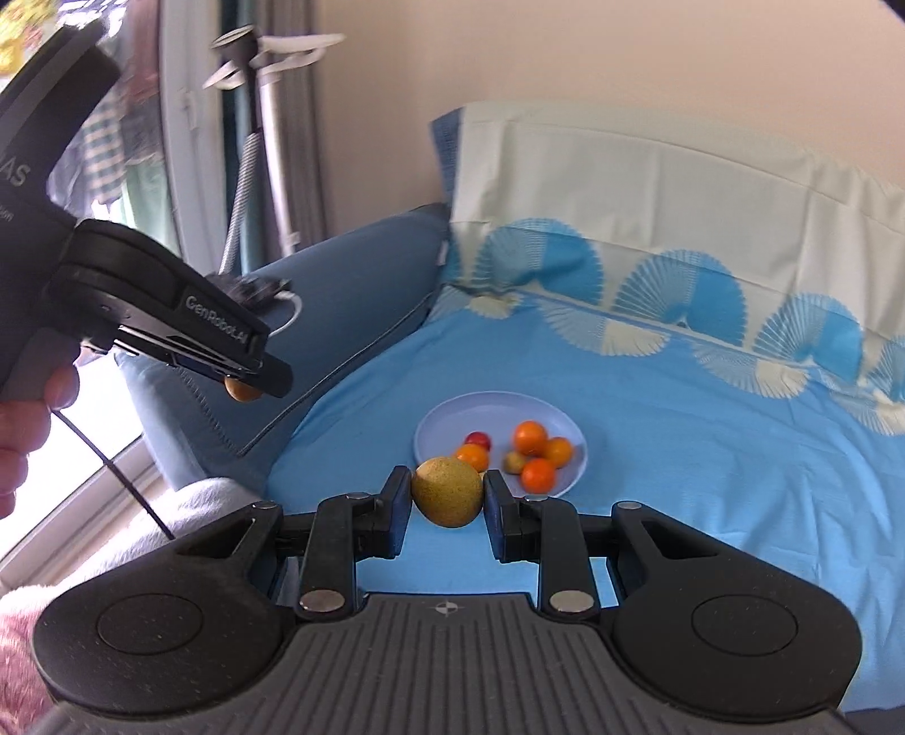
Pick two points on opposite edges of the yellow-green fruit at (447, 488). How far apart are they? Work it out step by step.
True size: about 2.2 cm
Opposite edges: (447, 457), (447, 527)
Apparent size = 527 - 457 = 70 px
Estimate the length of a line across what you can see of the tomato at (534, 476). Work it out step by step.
True size: about 3.7 cm
Opposite edges: (520, 476), (555, 476)
Apparent size = 555 - 520 = 35 px
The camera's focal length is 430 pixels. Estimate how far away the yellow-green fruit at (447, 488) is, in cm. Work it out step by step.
Depth = focal length * true size / apparent size = 430 * 2.2 / 70 = 13.5 cm
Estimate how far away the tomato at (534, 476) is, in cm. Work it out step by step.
Depth = focal length * true size / apparent size = 430 * 3.7 / 35 = 45.5 cm
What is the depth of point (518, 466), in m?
0.45
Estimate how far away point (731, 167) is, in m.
0.57
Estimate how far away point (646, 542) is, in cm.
7.3
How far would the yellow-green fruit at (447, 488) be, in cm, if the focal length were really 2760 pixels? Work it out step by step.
Depth = focal length * true size / apparent size = 2760 * 2.2 / 70 = 86.7 cm
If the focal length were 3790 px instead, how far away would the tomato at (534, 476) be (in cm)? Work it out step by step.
Depth = focal length * true size / apparent size = 3790 * 3.7 / 35 = 400.7 cm
